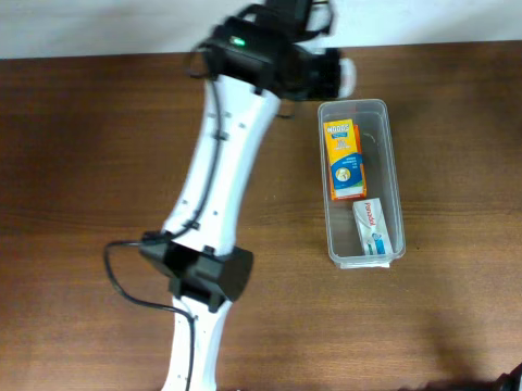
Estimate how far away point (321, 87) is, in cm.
66.5
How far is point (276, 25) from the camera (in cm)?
55.0
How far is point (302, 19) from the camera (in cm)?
57.9
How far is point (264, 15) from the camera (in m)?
0.551
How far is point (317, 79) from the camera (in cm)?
66.6
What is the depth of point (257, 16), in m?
0.553
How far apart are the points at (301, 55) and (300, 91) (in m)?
0.055
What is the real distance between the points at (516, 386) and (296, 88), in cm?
51.0
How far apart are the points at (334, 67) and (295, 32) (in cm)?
9.3
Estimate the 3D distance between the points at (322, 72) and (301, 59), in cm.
5.3
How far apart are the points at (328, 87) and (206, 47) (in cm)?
19.1
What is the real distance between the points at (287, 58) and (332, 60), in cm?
14.2
